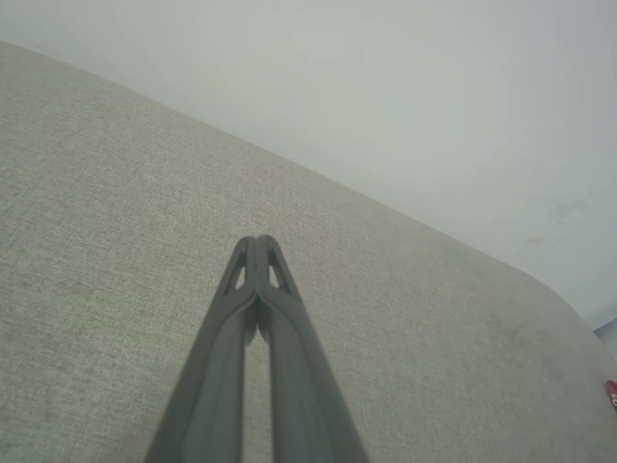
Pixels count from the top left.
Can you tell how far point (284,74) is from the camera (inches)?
21.8 inches
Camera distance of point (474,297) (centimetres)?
41.9 centimetres
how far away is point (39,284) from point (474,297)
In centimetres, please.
43.8 centimetres
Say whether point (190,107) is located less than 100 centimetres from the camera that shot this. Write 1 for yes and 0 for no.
1
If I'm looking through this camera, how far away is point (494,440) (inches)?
10.6 inches
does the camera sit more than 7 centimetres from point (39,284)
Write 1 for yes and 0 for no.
1
